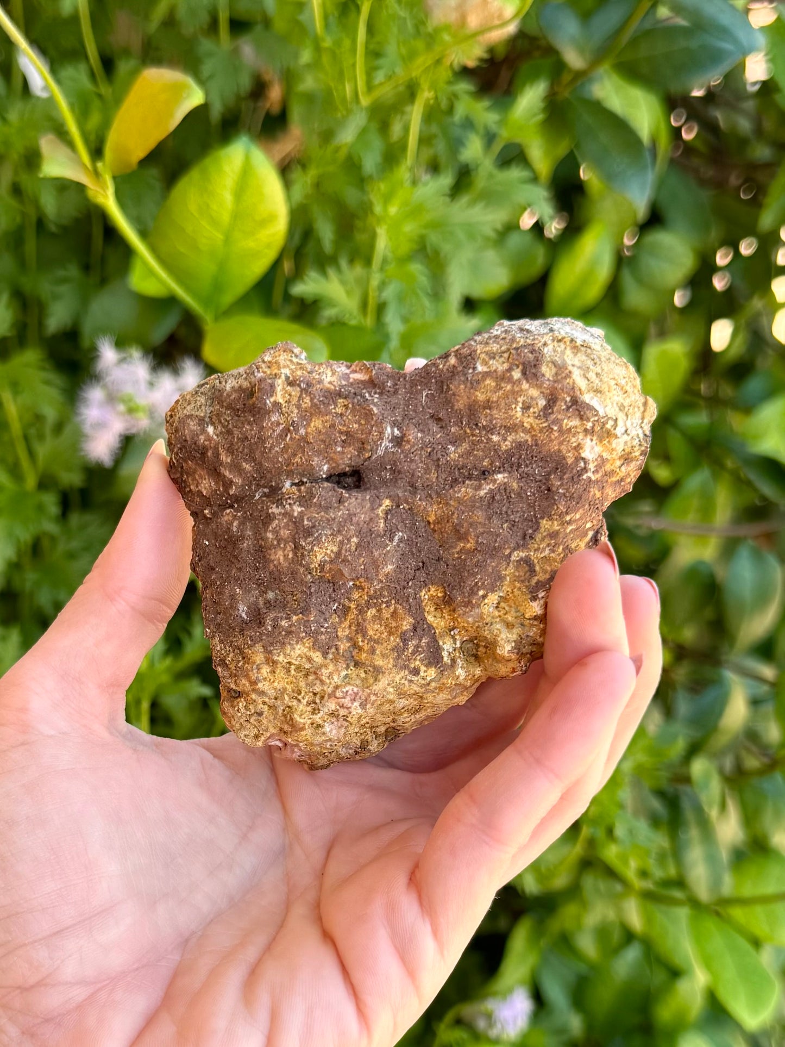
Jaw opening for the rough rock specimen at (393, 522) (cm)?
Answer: 9.3 centimeters
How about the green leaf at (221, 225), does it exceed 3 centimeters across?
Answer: yes
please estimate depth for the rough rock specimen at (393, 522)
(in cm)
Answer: 28.2 centimeters
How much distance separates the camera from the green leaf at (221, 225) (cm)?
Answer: 33.1 centimeters
